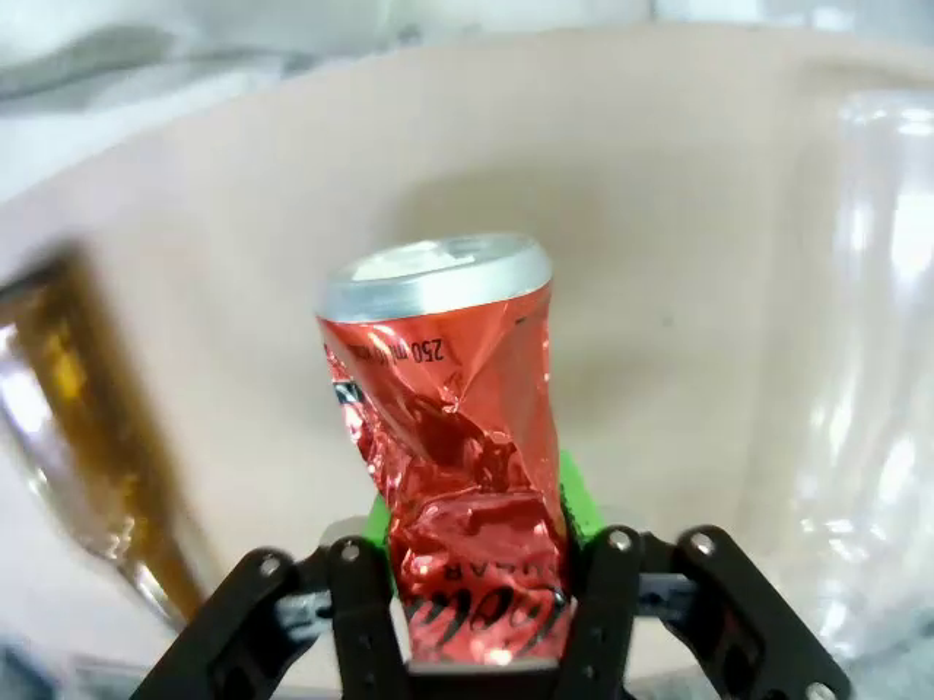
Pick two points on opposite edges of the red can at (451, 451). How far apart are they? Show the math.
Actual span ≈ 4.2 cm
Endpoints: (363, 457), (557, 445)
Apparent span = √((557 - 363)² + (457 - 445)²) = 194 px
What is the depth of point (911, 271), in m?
0.157
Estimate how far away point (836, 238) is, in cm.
15.4
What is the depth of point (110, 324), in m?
0.176
